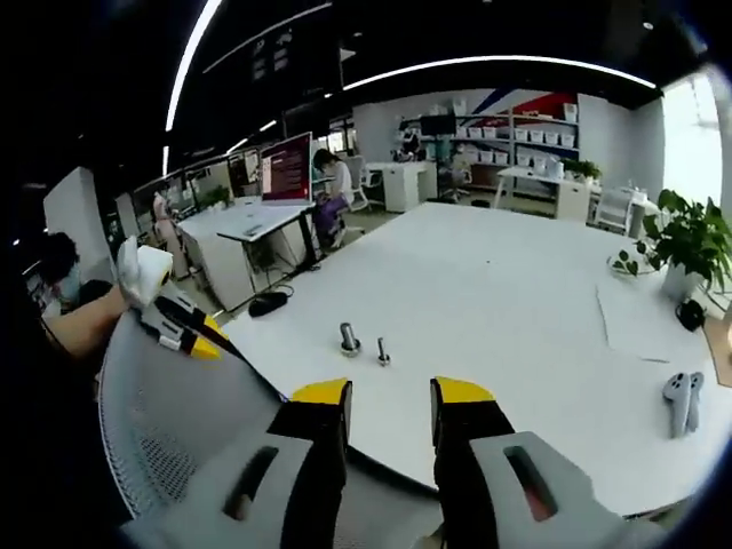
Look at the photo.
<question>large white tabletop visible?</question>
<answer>yep</answer>
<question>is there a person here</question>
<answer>yep</answer>
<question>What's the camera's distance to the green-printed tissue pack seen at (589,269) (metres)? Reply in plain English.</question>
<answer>I'd need a view that shows the green-printed tissue pack, and this one doesn't.</answer>
